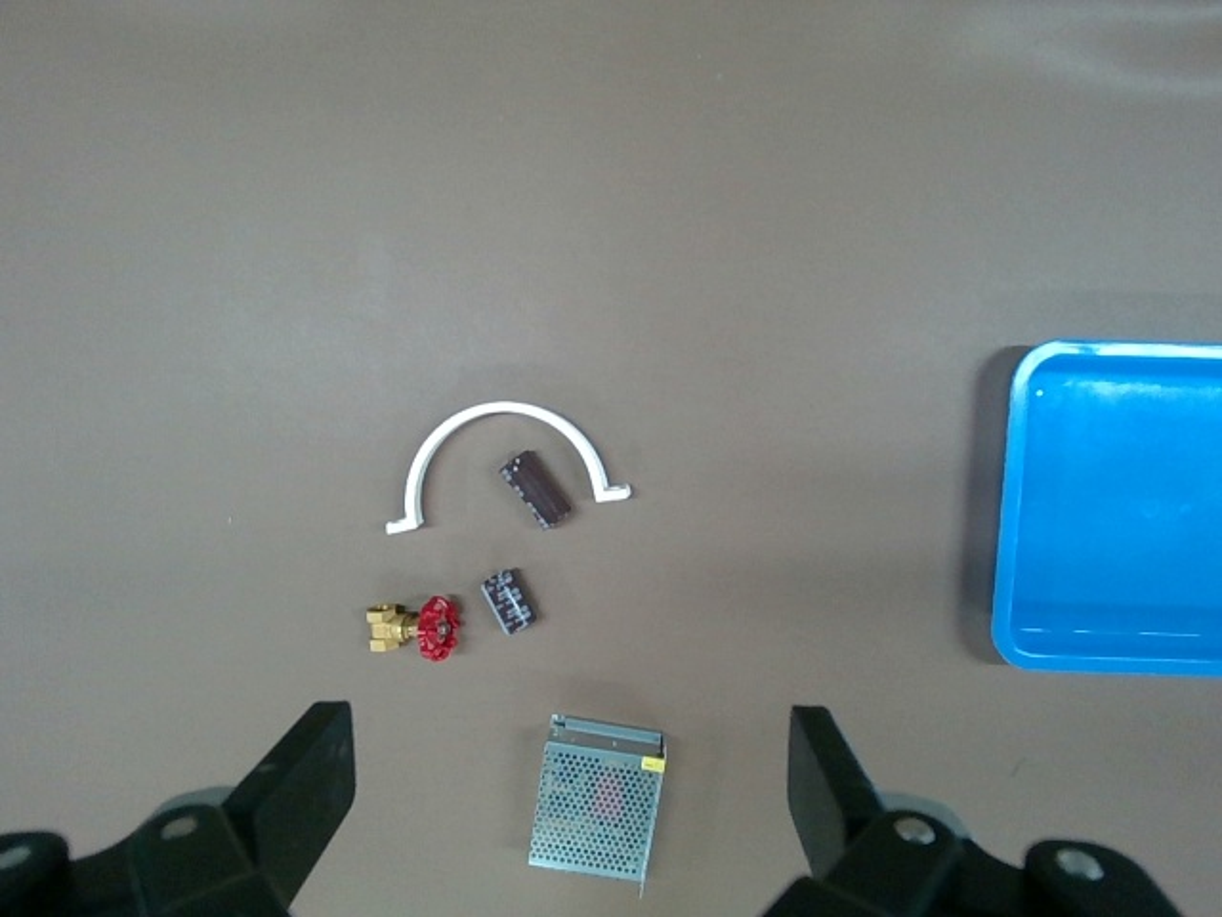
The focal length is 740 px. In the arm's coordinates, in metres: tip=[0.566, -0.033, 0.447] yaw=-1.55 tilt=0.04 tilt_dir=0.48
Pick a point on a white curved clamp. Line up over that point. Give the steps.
White curved clamp: at (604, 491)
Spot straight below the gripper: (614, 511)
Gap right in the image ≈ -0.007 m
Gap up in the image ≈ 0.019 m
Image right, in the arm's axes = (cos(yaw), sin(yaw)) = (cos(-1.55), sin(-1.55)) = (0.021, -1.000)
Image up, in the arm's axes = (-sin(yaw), cos(yaw)) = (1.000, 0.021)
Move = gap right × image right + gap up × image up = -0.007 × (0.021, -1.000) + 0.019 × (1.000, 0.021) = (0.019, 0.007) m
Target = tip + move = (0.566, -0.033) + (0.019, 0.007) = (0.585, -0.026) m
Distance to move = √(0.019² + 0.007²) = 0.02025 m
Lined up before moving (within 0.02 m)? 0.02025 ≥ 0.02, so no
